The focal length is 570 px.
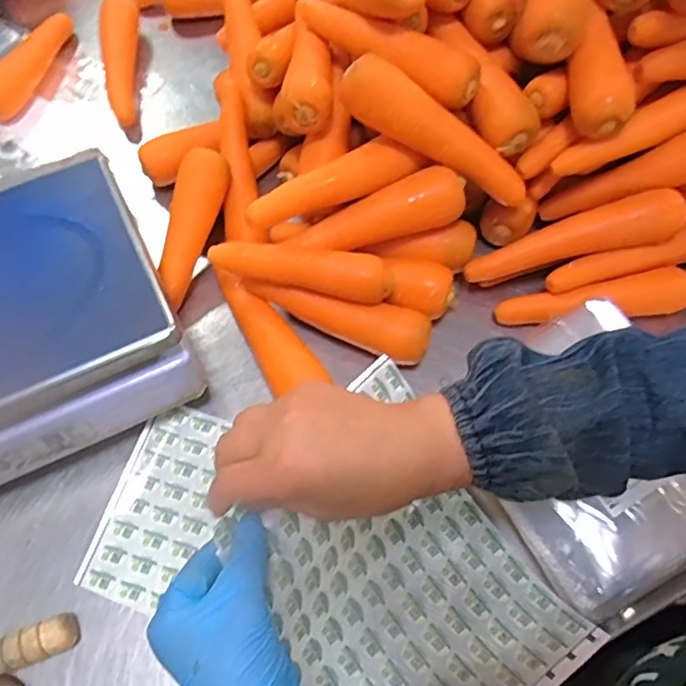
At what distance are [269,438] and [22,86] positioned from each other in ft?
2.019

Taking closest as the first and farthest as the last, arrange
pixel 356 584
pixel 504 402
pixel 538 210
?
1. pixel 504 402
2. pixel 356 584
3. pixel 538 210

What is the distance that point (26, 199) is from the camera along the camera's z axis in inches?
19.03

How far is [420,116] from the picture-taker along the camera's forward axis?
50.0cm

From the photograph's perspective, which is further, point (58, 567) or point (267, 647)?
point (58, 567)

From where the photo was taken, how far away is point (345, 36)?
0.544 meters

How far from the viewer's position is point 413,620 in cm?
43.5

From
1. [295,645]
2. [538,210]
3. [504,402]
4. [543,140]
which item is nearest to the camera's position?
[504,402]

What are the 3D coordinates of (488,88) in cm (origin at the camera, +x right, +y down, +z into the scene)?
(12.9, -22.7, 52.7)

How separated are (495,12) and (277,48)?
21.0cm

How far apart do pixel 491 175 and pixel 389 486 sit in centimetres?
33.9

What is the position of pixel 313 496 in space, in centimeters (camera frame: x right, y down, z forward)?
(-1.6, 7.9, 29.0)

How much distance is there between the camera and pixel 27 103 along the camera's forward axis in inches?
27.04

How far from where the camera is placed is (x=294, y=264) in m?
0.493

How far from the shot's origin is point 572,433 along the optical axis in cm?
29.7

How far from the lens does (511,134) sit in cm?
52.9

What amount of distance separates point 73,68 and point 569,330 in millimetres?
653

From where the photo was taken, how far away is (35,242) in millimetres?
478

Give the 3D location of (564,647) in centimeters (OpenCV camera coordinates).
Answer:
(15.7, 21.7, 40.5)

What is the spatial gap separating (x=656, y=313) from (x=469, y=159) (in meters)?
0.232

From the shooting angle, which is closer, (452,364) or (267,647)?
(267,647)

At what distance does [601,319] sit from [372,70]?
290 mm
